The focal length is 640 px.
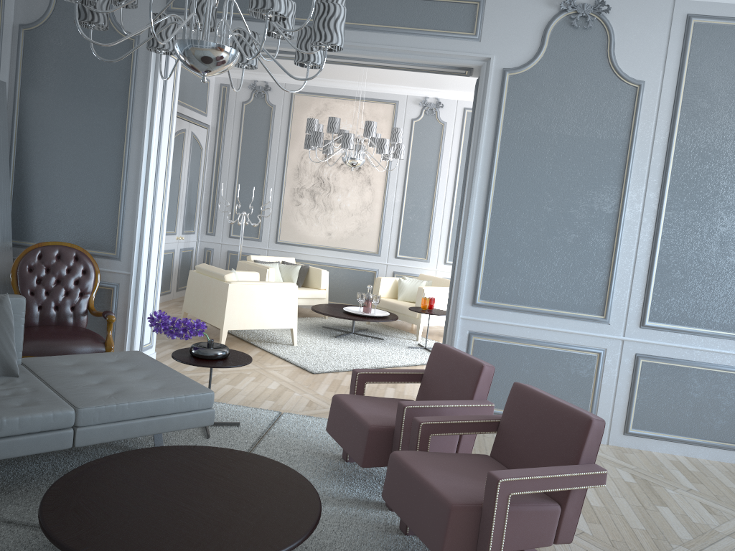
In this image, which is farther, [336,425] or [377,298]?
[377,298]

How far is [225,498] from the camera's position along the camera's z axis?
2.11 m

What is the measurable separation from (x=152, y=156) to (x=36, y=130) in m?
0.80

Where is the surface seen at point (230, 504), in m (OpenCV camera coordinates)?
(-0.45, 0.78, 2.07)

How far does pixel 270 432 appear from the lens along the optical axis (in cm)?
340

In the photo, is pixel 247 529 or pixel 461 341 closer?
pixel 247 529

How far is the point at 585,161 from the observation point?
379 cm

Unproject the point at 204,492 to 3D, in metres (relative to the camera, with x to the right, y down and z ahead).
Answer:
(-0.55, 0.76, 2.13)

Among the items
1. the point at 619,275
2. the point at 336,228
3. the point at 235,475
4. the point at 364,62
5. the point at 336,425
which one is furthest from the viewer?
the point at 336,228

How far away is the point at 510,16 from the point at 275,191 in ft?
14.5

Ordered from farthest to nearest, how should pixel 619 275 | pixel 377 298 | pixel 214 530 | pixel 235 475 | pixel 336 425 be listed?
pixel 377 298
pixel 619 275
pixel 336 425
pixel 235 475
pixel 214 530

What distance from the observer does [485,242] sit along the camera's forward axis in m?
3.88

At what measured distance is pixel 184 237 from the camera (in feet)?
24.3

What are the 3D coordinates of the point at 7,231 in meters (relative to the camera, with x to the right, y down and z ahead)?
(-2.30, -0.21, 4.07)

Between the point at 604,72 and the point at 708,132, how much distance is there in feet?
2.26

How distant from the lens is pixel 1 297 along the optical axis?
9.07ft

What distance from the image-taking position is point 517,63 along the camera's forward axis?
149 inches

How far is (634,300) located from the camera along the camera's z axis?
12.5 feet

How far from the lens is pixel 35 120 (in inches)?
164

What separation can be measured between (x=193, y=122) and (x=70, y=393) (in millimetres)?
5190

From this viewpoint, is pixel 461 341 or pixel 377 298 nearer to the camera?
pixel 461 341

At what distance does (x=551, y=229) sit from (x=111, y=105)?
288cm

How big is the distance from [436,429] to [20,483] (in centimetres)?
165
